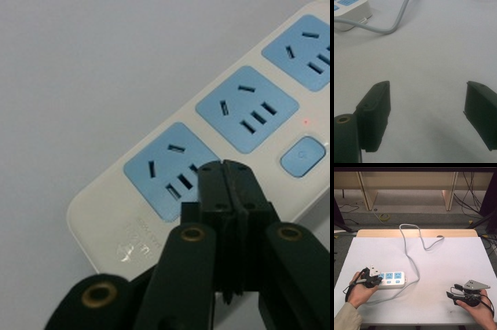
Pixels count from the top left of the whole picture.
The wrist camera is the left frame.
Along the viewing direction, how far away is the small red light at column 306, row 122? (Unit: inches) Answer in a sentence. In camera coordinates, the small red light at column 306, row 122 has a depth of 4.7 inches.
So how far away from us is pixel column 237, row 142 in this picture? (Unit: inches) Answer in a sentence. Looking through the camera, pixel column 237, row 142 is about 4.9 inches away.
Camera distance of pixel column 76, row 36? (Unit: inches) Answer in a sentence. In camera coordinates, pixel column 76, row 36 has a depth of 8.7 inches.
Which one is deeper in the image, pixel column 117, row 51 or pixel column 176, row 130? Answer in a sentence. As for pixel column 176, row 130 and pixel column 117, row 51, the farther away is pixel column 117, row 51.
